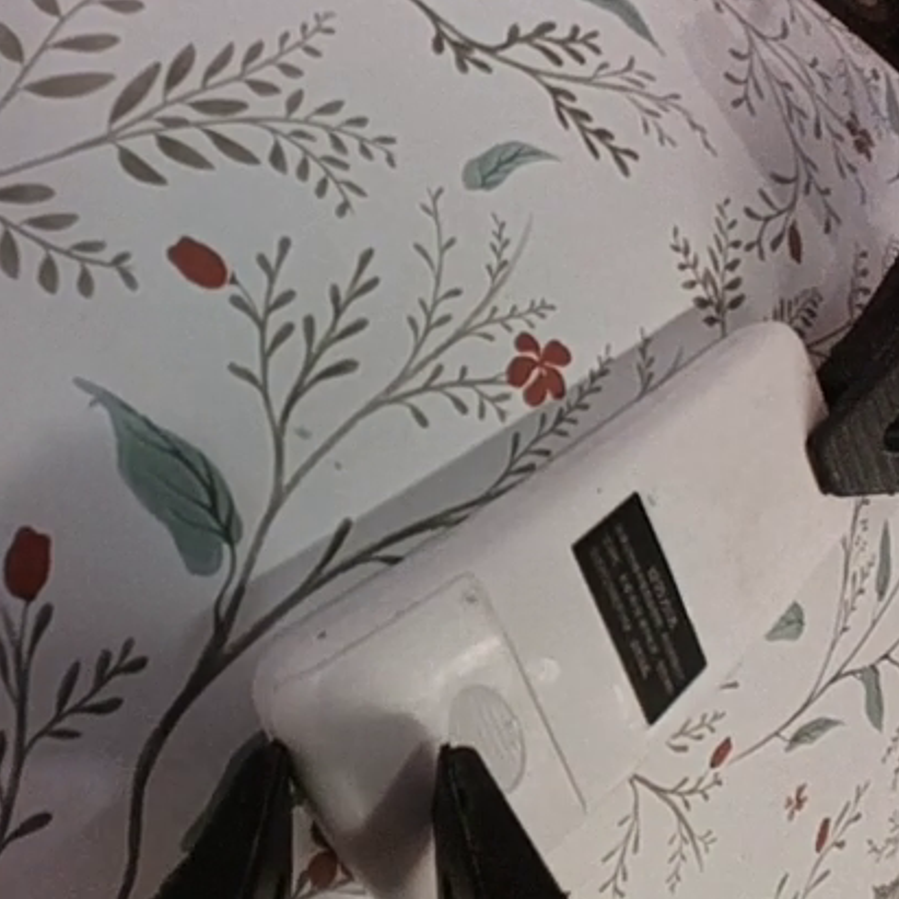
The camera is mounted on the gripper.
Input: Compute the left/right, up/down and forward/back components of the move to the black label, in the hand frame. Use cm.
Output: right by 4.0, then up by 1.7, then forward by 2.9
